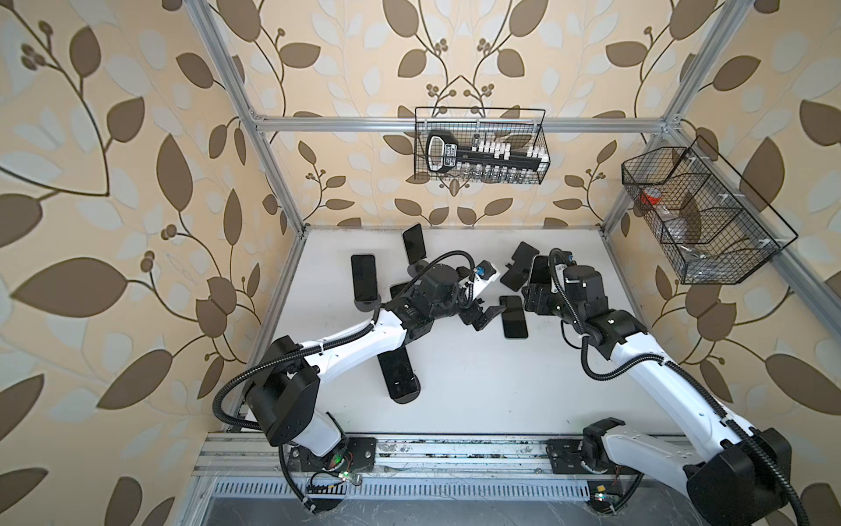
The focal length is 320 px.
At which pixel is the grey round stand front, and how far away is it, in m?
(407, 398), 0.787 m
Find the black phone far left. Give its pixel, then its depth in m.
(365, 283), 0.948 m
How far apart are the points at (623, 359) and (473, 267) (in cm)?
30.2
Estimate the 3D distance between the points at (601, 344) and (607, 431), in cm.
22.3
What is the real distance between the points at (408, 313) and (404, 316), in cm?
1.3
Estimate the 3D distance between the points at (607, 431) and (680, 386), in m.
0.24
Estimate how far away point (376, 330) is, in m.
0.54
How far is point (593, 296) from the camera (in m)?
0.59
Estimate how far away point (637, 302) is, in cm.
107.7
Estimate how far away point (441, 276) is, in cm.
60.6
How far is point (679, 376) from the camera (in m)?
0.47
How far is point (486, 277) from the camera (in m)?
0.66
